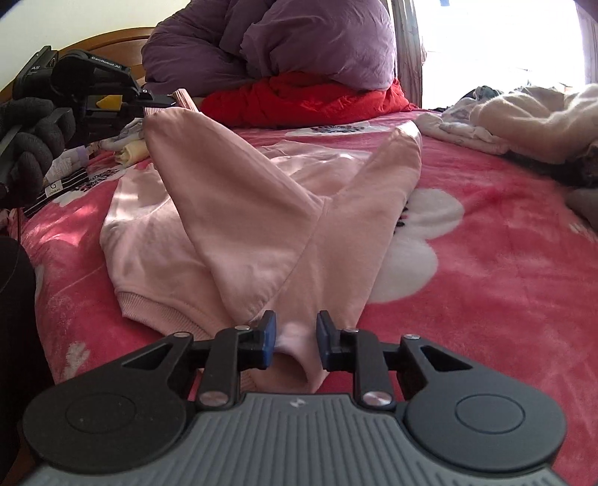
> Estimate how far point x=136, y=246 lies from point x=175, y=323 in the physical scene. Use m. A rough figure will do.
about 0.12 m
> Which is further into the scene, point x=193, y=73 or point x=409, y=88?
point x=409, y=88
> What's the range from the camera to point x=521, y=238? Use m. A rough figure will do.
about 0.20 m
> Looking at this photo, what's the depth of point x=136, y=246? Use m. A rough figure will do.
about 0.25 m
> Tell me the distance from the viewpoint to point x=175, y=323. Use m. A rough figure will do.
about 0.17 m
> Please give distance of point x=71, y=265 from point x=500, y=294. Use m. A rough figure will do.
about 0.41 m
